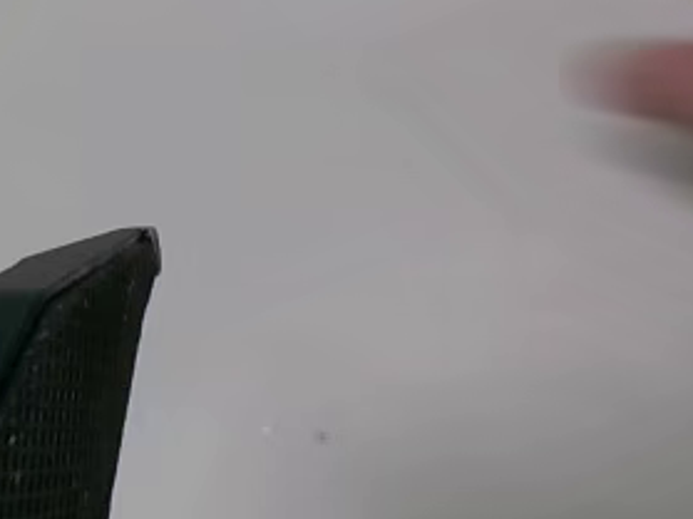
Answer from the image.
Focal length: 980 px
Prompt: Estimate depth: the point at 98,371.
Response: 87 mm

Prompt: Camera-to-point at 88,470 range?
Response: 85 mm

Prompt: I want to know how far the point at 108,433 is from the camera.
Response: 91 mm

Prompt: Checking: how far is the point at 65,294 from my camera right now?
Response: 80 mm

Prompt: how far apart the point at 98,371 and the point at 65,294
Response: 10 mm

Prompt: Give the 3D distance separating the point at 88,470 and the point at 108,433.
Response: 6 mm

